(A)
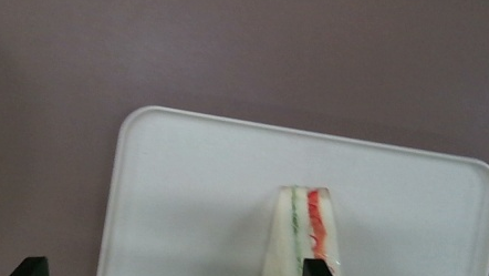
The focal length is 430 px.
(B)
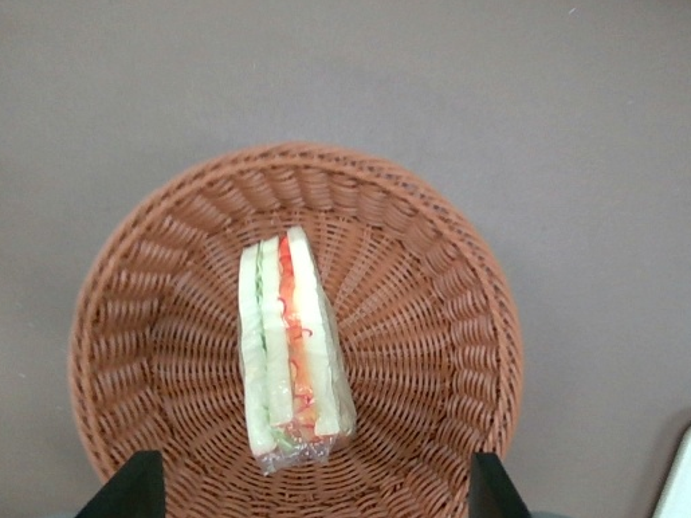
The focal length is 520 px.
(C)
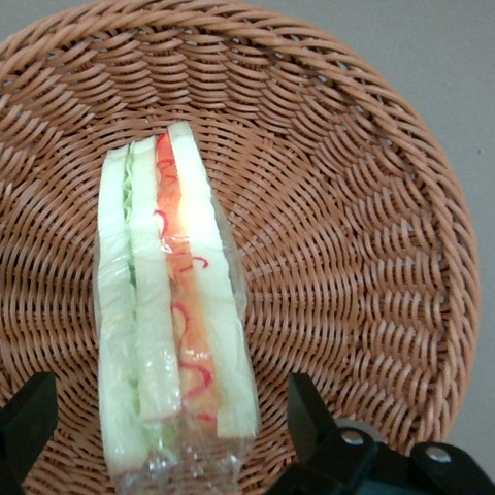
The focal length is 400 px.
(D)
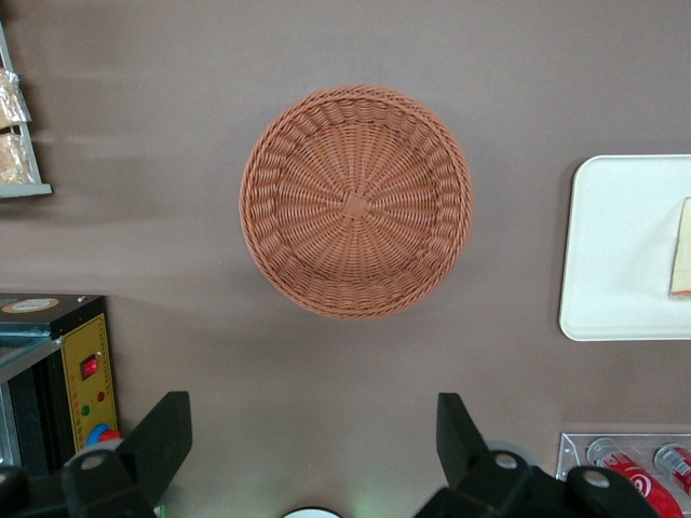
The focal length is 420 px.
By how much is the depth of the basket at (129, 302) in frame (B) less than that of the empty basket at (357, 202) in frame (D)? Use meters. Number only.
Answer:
0.220
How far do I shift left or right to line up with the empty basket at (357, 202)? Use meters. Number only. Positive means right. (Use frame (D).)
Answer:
0.027
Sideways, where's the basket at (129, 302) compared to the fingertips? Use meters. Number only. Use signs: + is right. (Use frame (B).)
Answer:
-0.142
